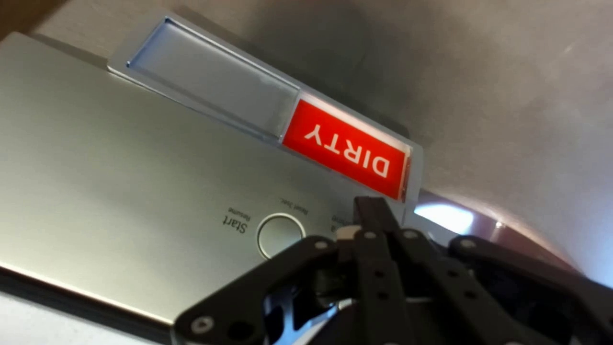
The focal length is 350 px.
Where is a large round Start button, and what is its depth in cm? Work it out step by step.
Position in the image: (279, 231)
Opposite edges: (258, 244), (297, 219)
Span in the image = sqrt((297 - 258)^2 + (244 - 219)^2) = 46 px
Physical span: about 2.2 cm
Distance from the camera = focal length * physical span / span in the image = 350 * 2.2 / 46 = 16.7 cm
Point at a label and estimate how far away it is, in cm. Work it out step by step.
Position in the image: (320, 137)
Opposite edges: (291, 121), (404, 178)
Span in the image = sqrt((404 - 291)^2 + (178 - 121)^2) = 127 px
Physical span: about 7.7 cm
Distance from the camera = focal length * physical span / span in the image = 350 * 7.7 / 127 = 21.2 cm
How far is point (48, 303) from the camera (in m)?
0.13
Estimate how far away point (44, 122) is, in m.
0.15
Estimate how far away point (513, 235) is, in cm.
23.7
